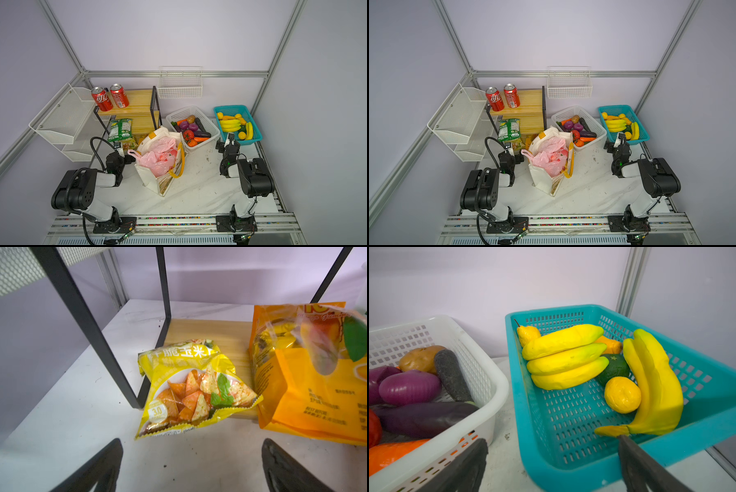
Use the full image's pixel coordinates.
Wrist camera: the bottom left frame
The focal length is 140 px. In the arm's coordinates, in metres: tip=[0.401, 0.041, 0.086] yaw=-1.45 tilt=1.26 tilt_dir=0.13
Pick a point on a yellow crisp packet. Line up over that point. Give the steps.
Yellow crisp packet: at (192, 385)
Where the gripper would land: (193, 472)
Gap right in the image ≈ 0.000 m
Gap up in the image ≈ 0.054 m
Image right, in the arm's axes = (cos(yaw), sin(yaw)) = (cos(-1.45), sin(-1.45)) = (0.121, -0.993)
Image up, in the arm's axes = (-sin(yaw), cos(yaw)) = (0.993, 0.121)
Move = gap right × image right + gap up × image up = 0.000 × (0.121, -0.993) + 0.054 × (0.993, 0.121) = (0.054, 0.007) m
New position = tip + move = (0.401, 0.041) + (0.054, 0.007) = (0.455, 0.048) m
Distance to move = √(0.054² + 0.007²) = 0.054 m
Lined up before the move (within 0.02 m)? 0.054 ≥ 0.02, so no
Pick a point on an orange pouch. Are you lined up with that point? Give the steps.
Orange pouch: at (320, 379)
Where the gripper would land: (193, 472)
Gap right in the image ≈ 0.116 m
Gap up in the image ≈ 0.050 m
Image right, in the arm's axes = (cos(yaw), sin(yaw)) = (cos(-1.45), sin(-1.45)) = (0.121, -0.993)
Image up, in the arm's axes = (-sin(yaw), cos(yaw)) = (0.993, 0.121)
Move = gap right × image right + gap up × image up = 0.116 × (0.121, -0.993) + 0.050 × (0.993, 0.121) = (0.064, -0.109) m
New position = tip + move = (0.401, 0.041) + (0.064, -0.109) = (0.465, -0.068) m
Distance to move = √(0.064² + (-0.109)²) = 0.126 m
Lined up (within 0.02 m)? 0.126 ≥ 0.02, so no
